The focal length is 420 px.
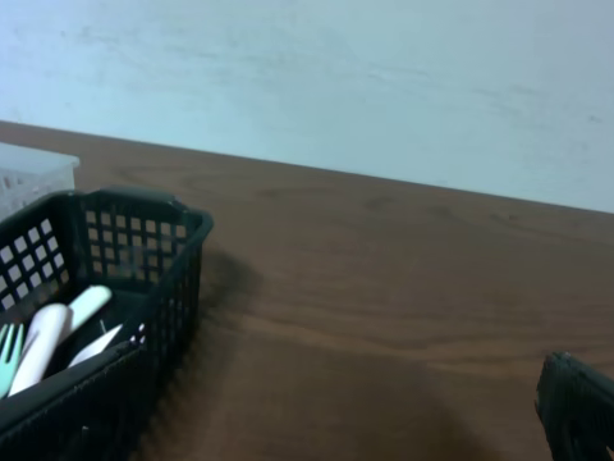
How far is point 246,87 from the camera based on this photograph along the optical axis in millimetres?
569

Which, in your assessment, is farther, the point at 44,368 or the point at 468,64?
the point at 468,64

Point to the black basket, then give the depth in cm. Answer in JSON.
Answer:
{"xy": [91, 258], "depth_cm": 34.7}

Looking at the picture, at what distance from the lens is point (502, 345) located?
0.34 m

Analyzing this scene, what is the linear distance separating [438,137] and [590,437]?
52.6cm

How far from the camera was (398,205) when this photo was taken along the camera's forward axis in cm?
54.4

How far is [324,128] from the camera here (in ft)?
1.89

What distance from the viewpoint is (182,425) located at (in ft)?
0.87

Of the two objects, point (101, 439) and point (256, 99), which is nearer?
point (101, 439)

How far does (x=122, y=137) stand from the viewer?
2.129 feet

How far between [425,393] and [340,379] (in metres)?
0.06

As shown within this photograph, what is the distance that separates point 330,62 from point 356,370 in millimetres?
388

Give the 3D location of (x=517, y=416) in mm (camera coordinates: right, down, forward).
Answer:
(149, 132, 281)

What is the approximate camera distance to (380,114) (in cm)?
55.2

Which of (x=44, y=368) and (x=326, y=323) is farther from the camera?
(x=326, y=323)

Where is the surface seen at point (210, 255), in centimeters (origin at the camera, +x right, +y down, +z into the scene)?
(-9.4, 2.4, 42.0)

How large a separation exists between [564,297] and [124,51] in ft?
2.04

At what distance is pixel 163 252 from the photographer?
0.34 meters
